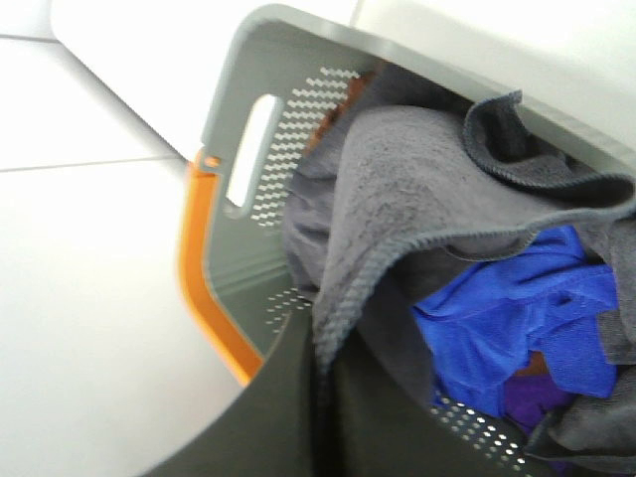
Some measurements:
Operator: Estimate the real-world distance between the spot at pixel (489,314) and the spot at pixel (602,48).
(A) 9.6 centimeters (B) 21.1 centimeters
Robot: (B) 21.1 centimeters
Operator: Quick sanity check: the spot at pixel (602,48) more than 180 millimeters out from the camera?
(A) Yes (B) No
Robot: (A) Yes
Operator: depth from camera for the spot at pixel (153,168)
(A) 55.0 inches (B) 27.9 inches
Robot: (B) 27.9 inches
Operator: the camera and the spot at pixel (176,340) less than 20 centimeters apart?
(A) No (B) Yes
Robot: (A) No
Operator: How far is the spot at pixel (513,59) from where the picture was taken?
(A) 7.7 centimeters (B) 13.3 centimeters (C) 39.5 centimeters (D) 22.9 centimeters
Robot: (C) 39.5 centimeters
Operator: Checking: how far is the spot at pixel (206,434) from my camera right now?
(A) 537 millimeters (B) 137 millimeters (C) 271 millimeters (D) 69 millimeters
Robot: (D) 69 millimeters
